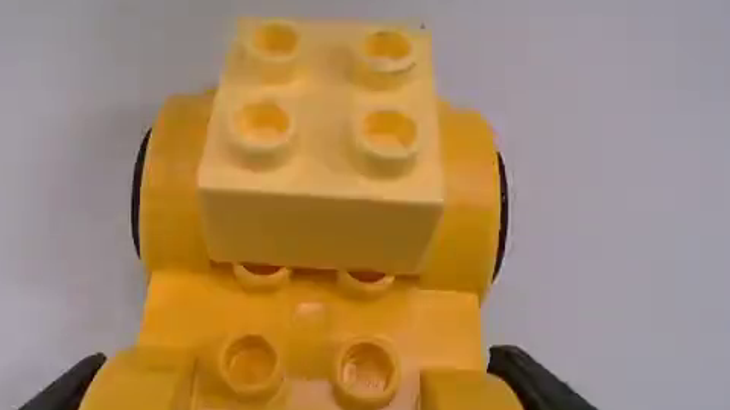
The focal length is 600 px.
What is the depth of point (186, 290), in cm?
8.9
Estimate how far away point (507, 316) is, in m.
0.112
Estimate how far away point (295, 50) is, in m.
0.086
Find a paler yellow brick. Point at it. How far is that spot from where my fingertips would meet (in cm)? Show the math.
Where the fingertips would meet: at (301, 383), depth ≈ 9.5 cm
Paler yellow brick: at (320, 155), depth ≈ 7.8 cm
Ahead = object depth - fingertip depth = 7.8 - 9.5 = -1.7 cm
Right of the fingertips ≈ 0.2 cm
Down from the fingertips ≈ -3.6 cm
Straight-line distance = √(ahead² + right² + down²) = √((-1.7)² + 0.2² + (-3.6)²) = 4.0 cm
